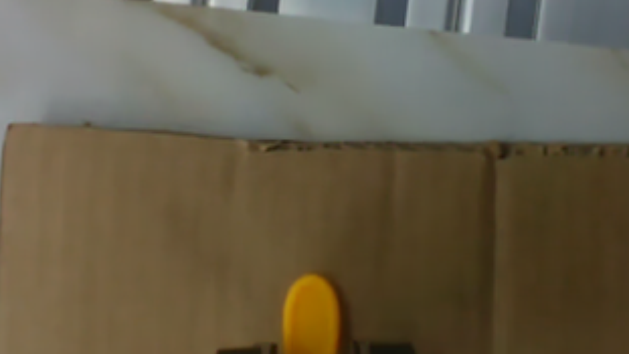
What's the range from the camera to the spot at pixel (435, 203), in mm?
271mm.
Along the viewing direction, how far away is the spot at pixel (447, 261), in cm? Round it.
27cm.
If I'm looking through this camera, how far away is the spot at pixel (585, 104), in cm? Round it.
27cm.
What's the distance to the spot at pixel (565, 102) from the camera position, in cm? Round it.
27cm.
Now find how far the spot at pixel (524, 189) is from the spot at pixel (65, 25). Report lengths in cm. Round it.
15cm.
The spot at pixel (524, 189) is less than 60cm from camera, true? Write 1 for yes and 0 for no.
1
